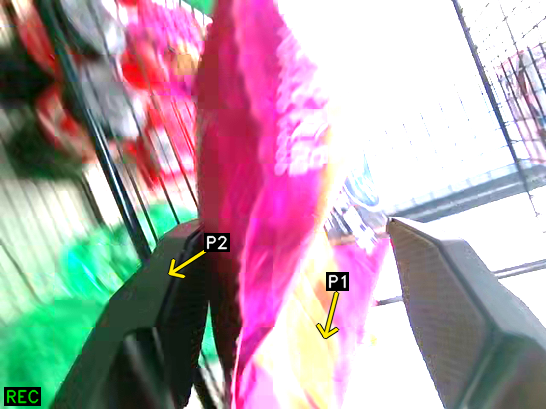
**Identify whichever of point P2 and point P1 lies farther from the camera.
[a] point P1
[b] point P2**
[a]

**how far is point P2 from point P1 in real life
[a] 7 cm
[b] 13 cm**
[a]

